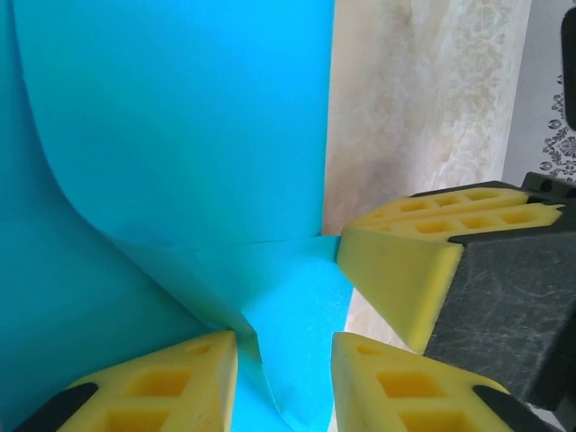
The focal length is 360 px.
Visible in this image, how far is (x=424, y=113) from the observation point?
0.197 meters

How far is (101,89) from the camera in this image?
0.063 meters

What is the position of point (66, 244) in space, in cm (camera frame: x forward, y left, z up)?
(6.3, 3.9, -0.5)

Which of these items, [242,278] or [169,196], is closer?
[169,196]

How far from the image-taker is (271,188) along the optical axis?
10.4 centimetres

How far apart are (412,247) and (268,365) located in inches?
2.60

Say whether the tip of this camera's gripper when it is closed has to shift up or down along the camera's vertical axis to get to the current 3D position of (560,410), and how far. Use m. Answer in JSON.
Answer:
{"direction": "down", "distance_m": 0.017}

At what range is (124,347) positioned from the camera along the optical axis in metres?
0.076

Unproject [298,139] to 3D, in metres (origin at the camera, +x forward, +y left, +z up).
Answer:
(0.110, -0.005, 0.025)

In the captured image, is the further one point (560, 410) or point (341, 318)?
point (341, 318)

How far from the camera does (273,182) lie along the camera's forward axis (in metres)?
0.105

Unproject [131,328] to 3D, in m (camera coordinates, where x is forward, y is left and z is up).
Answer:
(0.076, 0.033, -0.024)

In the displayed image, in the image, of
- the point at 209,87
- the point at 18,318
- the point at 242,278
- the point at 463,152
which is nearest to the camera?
the point at 18,318

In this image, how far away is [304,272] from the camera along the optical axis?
0.409 ft

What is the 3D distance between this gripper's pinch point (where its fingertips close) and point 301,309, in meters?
0.034

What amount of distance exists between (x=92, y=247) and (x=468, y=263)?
0.079 metres

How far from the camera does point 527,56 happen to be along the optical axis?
445 millimetres

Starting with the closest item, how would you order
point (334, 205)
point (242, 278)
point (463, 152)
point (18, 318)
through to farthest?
point (18, 318) < point (242, 278) < point (334, 205) < point (463, 152)

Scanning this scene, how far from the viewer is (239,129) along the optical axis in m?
0.091

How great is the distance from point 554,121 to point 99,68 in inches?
22.18

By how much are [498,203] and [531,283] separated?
0.099 ft

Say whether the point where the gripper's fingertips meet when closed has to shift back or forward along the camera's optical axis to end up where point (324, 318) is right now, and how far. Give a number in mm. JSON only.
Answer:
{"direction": "forward", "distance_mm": 48}

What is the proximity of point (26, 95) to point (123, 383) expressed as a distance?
0.052 metres

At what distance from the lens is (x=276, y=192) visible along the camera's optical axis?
0.107 m

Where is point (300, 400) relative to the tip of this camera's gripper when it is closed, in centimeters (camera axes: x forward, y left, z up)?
(4.7, -0.6, -3.8)

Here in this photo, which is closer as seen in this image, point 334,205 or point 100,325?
point 100,325

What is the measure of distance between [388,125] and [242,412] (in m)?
0.132
